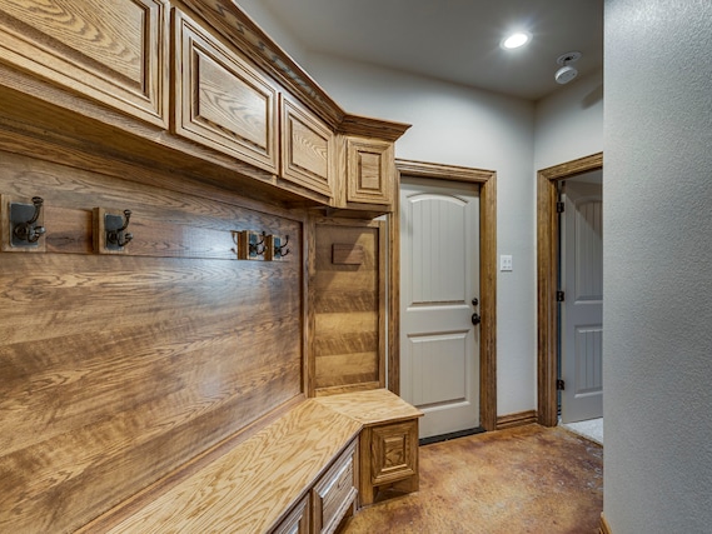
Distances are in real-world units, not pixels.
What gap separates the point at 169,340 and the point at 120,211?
1.50 feet

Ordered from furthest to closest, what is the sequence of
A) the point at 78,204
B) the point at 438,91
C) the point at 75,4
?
the point at 438,91, the point at 78,204, the point at 75,4

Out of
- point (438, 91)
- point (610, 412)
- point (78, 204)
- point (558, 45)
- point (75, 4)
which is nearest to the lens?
point (75, 4)

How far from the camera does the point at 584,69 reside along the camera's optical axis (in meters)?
2.43

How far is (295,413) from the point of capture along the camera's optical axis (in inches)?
73.2

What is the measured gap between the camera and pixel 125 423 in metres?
1.09

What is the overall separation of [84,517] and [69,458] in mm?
180

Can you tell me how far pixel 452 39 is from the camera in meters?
2.12

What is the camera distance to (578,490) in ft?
6.67

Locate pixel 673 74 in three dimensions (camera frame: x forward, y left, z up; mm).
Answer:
(1121, -987, 599)

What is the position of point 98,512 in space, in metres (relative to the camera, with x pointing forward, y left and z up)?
(1.00, 0.72, -0.69)

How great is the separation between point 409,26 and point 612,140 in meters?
1.23

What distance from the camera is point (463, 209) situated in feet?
8.86

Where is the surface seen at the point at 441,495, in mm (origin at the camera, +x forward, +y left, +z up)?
(1989, -470, -1268)

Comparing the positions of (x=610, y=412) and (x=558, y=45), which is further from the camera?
(x=558, y=45)

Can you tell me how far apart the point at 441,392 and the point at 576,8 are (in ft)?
8.01

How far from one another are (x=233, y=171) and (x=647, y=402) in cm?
164

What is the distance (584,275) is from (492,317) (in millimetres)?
921

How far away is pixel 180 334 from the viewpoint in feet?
4.19

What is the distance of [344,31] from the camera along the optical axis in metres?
2.05

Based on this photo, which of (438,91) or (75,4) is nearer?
(75,4)

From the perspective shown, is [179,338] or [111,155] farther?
[179,338]

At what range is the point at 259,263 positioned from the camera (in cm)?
169
